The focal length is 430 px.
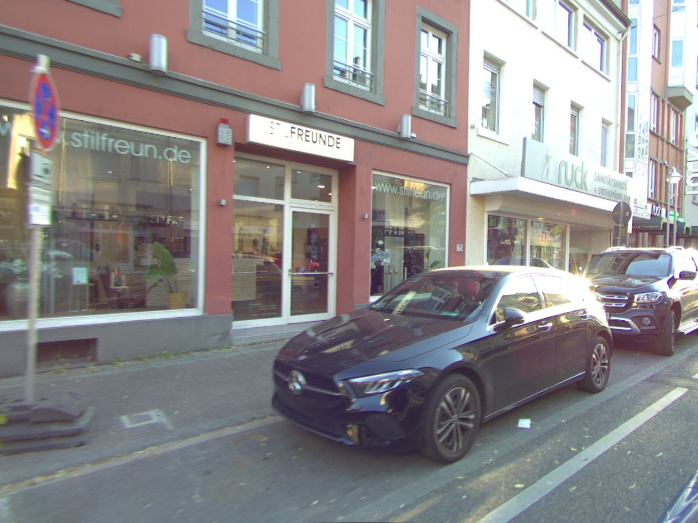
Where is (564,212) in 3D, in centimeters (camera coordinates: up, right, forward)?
(139, 627, 1237)

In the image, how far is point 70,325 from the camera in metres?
5.36

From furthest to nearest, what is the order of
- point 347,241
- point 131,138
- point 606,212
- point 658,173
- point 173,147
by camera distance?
point 658,173
point 606,212
point 347,241
point 173,147
point 131,138

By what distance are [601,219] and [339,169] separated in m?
10.1

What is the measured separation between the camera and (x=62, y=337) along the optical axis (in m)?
5.31

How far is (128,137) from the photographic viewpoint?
6.32m

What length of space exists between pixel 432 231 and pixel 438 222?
0.80 feet

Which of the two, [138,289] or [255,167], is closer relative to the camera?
[255,167]

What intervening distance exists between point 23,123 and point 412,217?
8.00 meters

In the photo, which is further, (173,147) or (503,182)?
(503,182)

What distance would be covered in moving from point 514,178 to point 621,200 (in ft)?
19.4

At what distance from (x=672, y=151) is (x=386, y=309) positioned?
2212 centimetres

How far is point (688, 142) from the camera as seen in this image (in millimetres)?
21523

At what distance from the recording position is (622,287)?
6.92 meters

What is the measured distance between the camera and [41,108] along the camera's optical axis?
11.2 ft

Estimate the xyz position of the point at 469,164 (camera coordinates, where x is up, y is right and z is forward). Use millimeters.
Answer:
(2237, 2903, 10276)

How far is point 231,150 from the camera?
6589 mm

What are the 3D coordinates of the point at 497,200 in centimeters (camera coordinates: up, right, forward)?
(144, 365, 1048)

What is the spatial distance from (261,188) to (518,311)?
838 centimetres

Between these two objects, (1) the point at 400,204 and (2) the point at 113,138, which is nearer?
(2) the point at 113,138

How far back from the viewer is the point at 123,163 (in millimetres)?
8465

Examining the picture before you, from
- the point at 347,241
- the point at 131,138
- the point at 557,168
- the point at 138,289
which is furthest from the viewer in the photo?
the point at 557,168

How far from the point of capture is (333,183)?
853 cm
